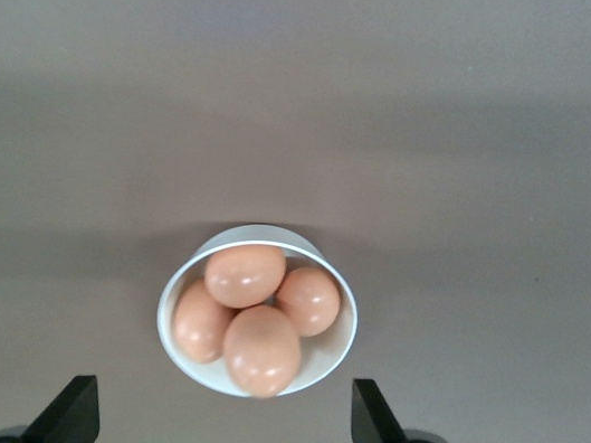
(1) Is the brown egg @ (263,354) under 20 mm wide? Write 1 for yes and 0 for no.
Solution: 0
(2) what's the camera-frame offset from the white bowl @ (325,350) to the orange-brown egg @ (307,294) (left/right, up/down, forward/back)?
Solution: Left: 14 mm; up: 39 mm; back: 21 mm
